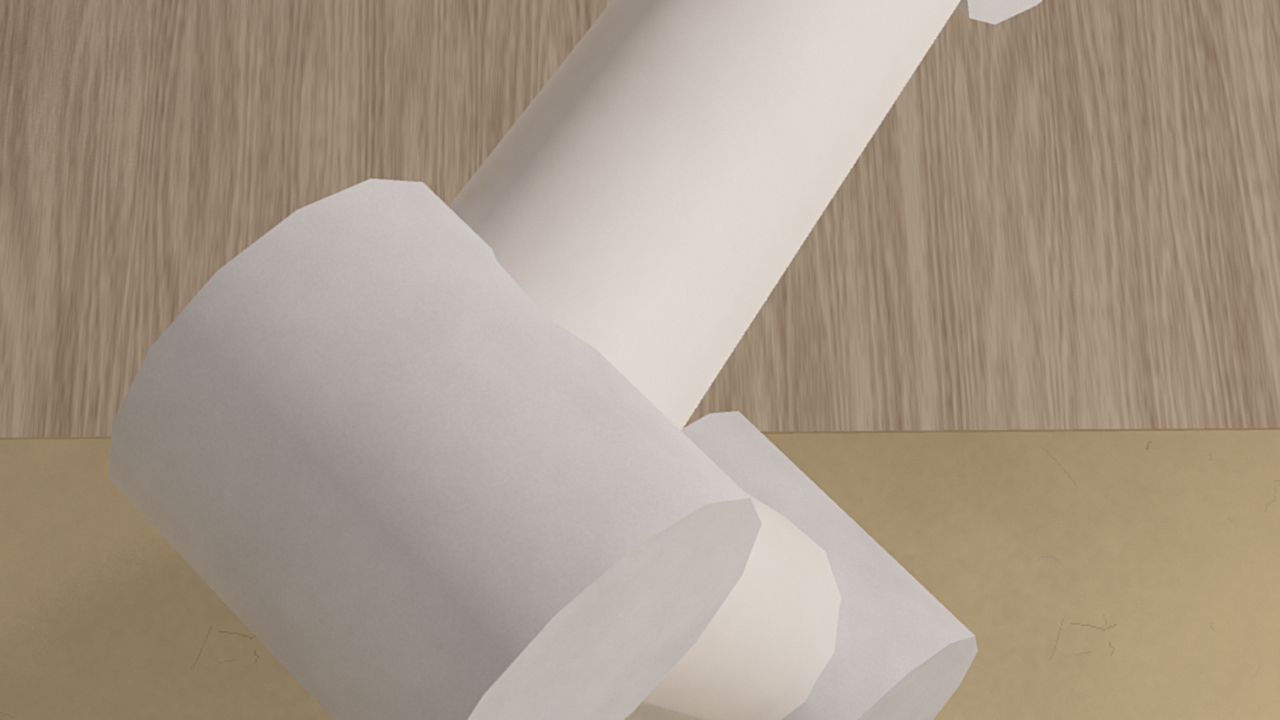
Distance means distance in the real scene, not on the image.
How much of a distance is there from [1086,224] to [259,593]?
4.498 feet

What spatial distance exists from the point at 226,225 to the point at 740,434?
1039mm

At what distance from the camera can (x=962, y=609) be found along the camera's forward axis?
1.06m

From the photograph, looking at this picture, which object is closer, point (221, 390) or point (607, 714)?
point (221, 390)

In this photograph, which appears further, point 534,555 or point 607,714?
point 607,714

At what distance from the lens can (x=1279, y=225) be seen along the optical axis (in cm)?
192.8

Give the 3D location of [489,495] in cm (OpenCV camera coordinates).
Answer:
(-3.1, 2.8, 59.3)

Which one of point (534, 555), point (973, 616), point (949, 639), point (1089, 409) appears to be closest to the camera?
point (534, 555)

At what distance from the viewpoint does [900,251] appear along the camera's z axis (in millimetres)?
1914

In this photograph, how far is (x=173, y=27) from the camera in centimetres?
198.7

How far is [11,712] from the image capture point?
3.390 ft

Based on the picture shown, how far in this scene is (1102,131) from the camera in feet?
6.43

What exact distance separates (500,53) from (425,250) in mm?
1367

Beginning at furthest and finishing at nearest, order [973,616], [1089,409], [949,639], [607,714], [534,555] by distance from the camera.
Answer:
[1089,409] → [973,616] → [949,639] → [607,714] → [534,555]

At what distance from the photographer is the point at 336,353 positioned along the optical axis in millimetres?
608

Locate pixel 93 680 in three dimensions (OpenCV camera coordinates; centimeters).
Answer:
(-19.9, 11.7, 103.9)

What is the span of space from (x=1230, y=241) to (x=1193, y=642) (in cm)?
90.8

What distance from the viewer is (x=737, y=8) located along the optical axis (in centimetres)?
71.6

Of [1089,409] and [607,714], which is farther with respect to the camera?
[1089,409]

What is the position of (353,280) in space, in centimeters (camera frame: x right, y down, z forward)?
(-6.2, -1.7, 61.6)

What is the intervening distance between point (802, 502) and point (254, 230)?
3.462ft

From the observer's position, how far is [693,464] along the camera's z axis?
618 mm

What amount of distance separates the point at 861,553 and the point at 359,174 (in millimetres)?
1075
